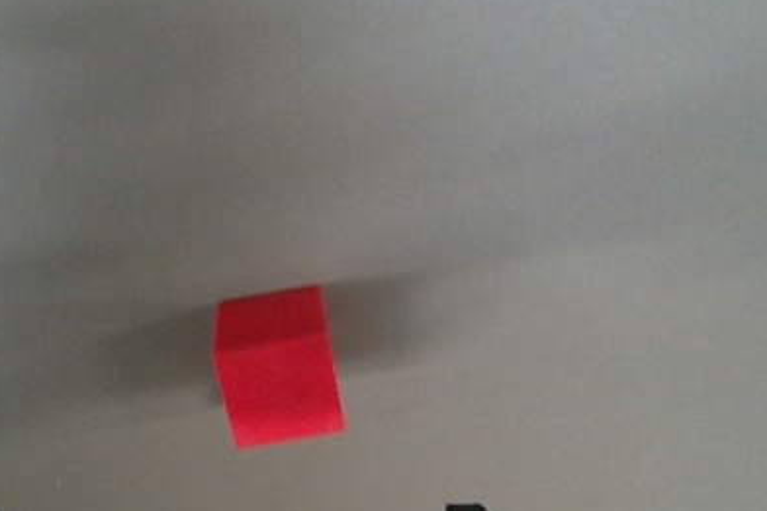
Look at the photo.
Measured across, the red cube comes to 36 mm.
